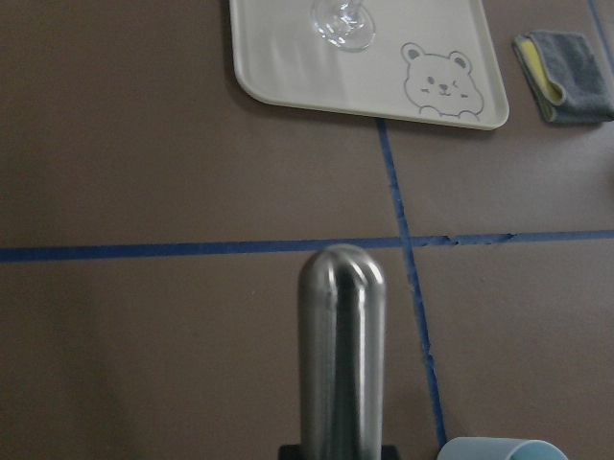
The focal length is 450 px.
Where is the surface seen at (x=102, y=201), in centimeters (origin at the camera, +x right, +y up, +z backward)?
(-15.6, 2.4, -34.0)

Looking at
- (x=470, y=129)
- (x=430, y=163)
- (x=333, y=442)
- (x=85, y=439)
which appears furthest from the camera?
(x=470, y=129)

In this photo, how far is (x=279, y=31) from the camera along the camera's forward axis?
45.2cm

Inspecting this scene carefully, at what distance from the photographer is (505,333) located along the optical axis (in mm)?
436

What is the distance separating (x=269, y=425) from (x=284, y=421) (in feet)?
0.040

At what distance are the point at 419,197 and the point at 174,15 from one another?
0.293m

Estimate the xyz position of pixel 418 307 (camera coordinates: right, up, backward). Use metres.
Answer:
(0.102, -0.069, -0.410)

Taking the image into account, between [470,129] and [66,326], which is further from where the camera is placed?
[470,129]

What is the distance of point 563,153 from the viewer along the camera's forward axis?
0.552 meters

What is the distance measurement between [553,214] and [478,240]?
0.397 feet

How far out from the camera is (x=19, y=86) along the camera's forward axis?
1.132 ft

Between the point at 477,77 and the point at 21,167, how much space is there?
19.01 inches

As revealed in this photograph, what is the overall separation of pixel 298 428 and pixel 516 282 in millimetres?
272

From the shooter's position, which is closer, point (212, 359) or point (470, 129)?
point (212, 359)

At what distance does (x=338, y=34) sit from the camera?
47.7 centimetres

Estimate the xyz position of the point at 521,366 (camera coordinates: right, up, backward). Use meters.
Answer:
(0.206, -0.130, -0.430)

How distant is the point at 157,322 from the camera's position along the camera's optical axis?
327 millimetres

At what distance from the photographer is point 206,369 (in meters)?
0.329

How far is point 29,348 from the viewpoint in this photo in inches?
11.58

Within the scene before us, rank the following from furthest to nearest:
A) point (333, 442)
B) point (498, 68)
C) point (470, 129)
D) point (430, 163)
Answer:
1. point (498, 68)
2. point (470, 129)
3. point (430, 163)
4. point (333, 442)

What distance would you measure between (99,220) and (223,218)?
9.3 centimetres

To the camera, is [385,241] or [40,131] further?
[385,241]

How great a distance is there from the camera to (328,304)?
5.79 inches
